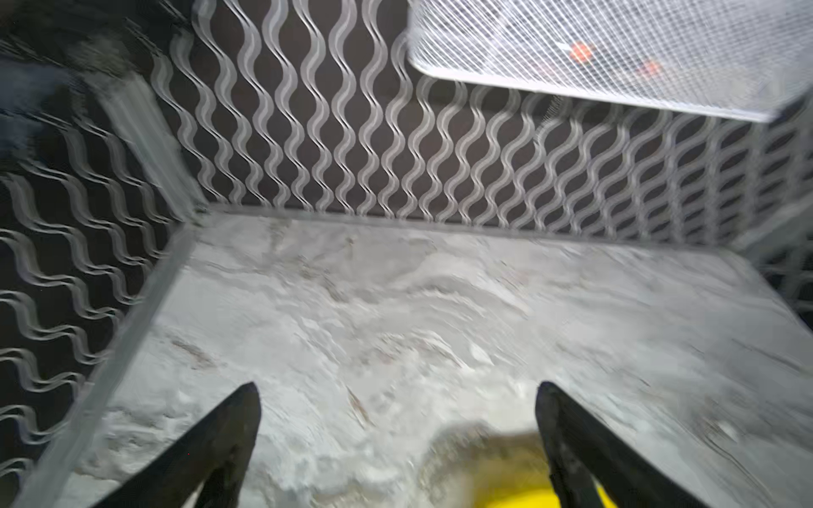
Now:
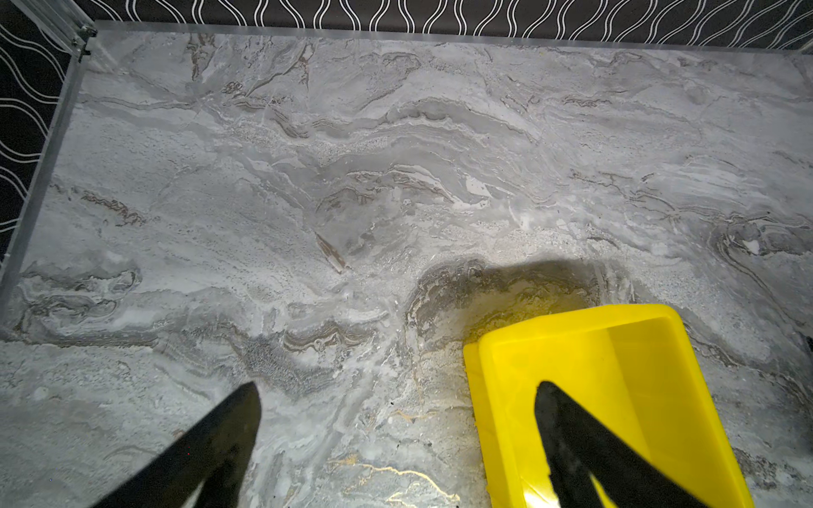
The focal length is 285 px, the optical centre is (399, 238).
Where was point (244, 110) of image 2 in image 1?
[303, 277]
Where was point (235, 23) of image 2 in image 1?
[304, 210]
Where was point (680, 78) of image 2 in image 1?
[637, 270]
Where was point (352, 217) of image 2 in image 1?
[378, 374]
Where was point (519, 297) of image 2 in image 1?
[520, 467]
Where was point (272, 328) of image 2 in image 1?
[301, 481]
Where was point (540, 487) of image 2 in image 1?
out of view
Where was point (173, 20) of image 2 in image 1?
[261, 205]
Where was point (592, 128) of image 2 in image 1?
[571, 308]
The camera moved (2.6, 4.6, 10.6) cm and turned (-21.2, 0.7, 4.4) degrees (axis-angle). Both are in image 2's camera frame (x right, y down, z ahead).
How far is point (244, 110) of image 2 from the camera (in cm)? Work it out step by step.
Same point in image 1: (303, 277)
Lens distortion: small, but non-square pixels can throw off triangulation
Estimated depth ≈ 34.5 cm
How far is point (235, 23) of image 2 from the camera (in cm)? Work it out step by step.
Same point in image 1: (304, 210)
Lens distortion: small, but non-square pixels can throw off triangulation
Estimated depth ≈ 40.6 cm
